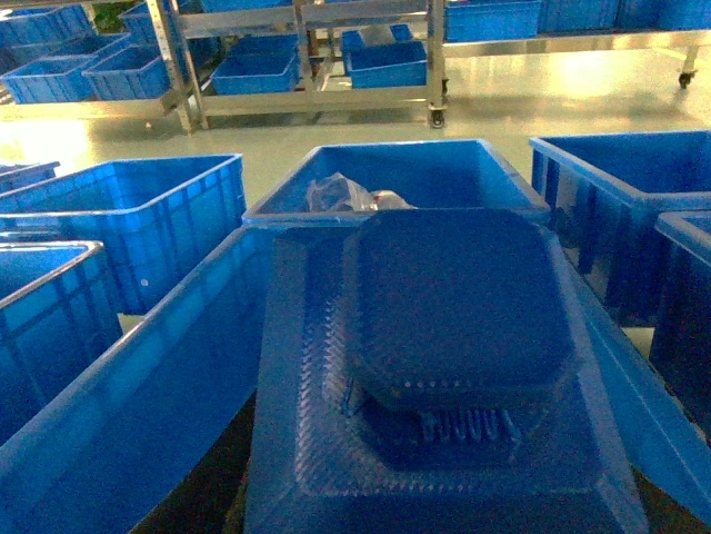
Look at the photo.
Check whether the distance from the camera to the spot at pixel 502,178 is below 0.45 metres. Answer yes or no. no
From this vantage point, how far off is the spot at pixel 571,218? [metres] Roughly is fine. 0.68 metres from the camera.
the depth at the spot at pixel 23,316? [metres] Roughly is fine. I'd estimate 0.39 metres.
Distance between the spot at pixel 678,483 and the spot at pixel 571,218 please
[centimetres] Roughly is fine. Estimated: 55 centimetres.
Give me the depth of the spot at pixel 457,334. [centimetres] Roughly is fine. The camera is 6 centimetres from the spot at pixel 457,334.
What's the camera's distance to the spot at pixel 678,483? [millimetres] The camera is 190 millimetres from the spot at pixel 678,483.
